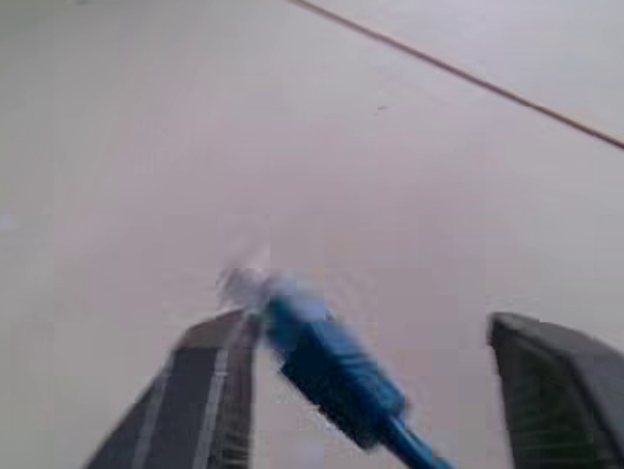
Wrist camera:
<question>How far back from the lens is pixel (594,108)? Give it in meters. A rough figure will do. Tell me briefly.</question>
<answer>The range from the camera to pixel (594,108) is 0.18 m.</answer>
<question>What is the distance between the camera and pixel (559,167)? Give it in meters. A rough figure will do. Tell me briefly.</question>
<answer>Along the camera's viewing axis, pixel (559,167) is 0.17 m out.</answer>
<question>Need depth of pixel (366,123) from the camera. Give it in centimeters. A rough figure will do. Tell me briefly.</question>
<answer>The camera is separated from pixel (366,123) by 18 cm.</answer>
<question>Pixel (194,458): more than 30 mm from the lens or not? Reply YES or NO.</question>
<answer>YES.</answer>
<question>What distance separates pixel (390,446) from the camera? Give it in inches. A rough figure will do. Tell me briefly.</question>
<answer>The depth of pixel (390,446) is 3 in.</answer>
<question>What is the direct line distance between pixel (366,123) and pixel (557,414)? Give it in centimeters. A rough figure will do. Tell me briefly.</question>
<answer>A string stretched from pixel (366,123) to pixel (557,414) would measure 11 cm.</answer>
